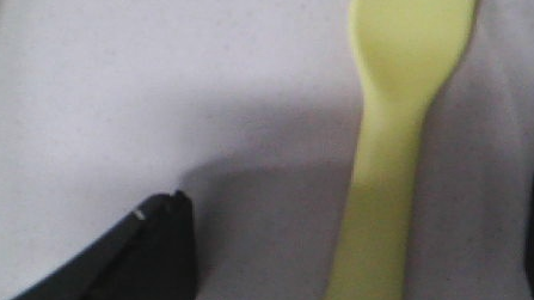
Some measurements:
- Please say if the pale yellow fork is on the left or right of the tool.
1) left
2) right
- 2)
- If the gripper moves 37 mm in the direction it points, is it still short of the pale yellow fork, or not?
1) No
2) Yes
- 1)
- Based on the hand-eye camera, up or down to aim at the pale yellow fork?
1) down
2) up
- 2)
